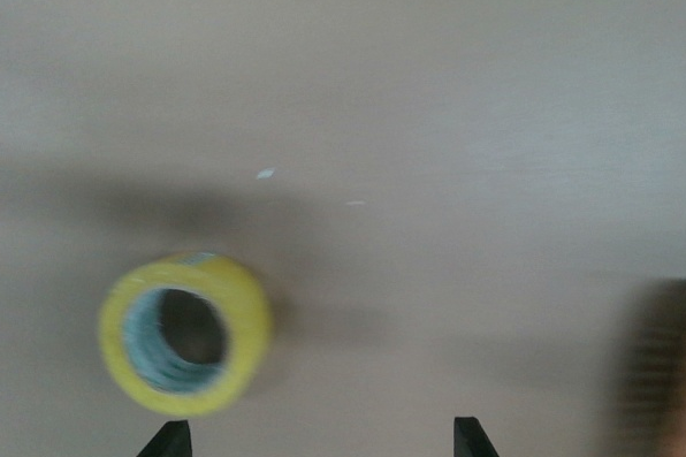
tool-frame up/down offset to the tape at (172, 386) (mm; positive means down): 46
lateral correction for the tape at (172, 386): left
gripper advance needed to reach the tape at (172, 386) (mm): 153
